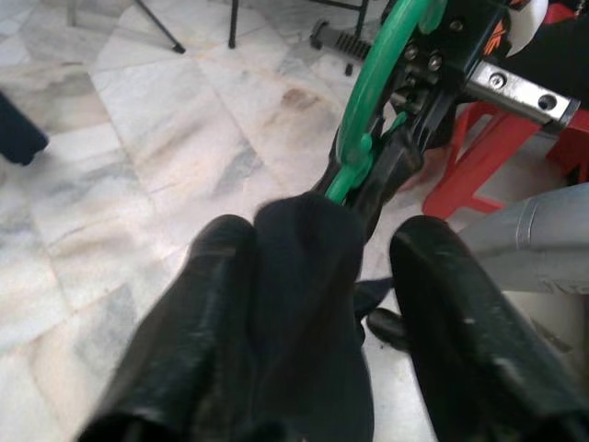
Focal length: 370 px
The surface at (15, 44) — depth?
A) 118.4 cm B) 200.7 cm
A
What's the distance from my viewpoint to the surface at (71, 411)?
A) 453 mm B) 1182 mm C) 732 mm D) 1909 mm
C
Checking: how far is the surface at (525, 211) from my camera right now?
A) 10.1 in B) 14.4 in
B
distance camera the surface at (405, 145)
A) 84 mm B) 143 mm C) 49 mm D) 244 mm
B
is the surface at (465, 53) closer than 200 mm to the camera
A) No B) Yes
B
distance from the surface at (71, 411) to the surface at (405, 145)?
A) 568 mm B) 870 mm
B
